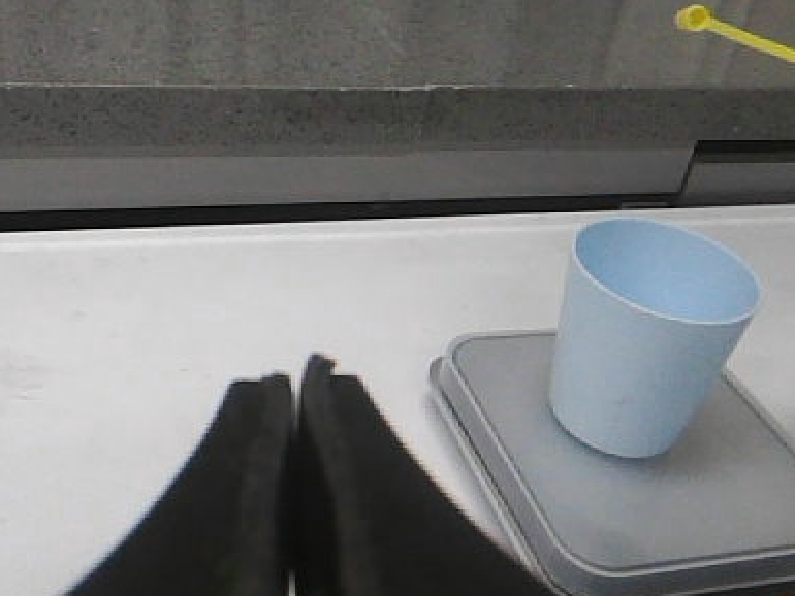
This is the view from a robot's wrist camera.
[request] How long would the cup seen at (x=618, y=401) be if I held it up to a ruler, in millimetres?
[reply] approximately 101 mm
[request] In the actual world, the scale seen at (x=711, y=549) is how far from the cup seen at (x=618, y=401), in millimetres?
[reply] approximately 65 mm
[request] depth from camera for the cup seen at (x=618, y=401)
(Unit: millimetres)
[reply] approximately 417 mm
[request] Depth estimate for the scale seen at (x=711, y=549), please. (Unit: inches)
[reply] approximately 15.8 in
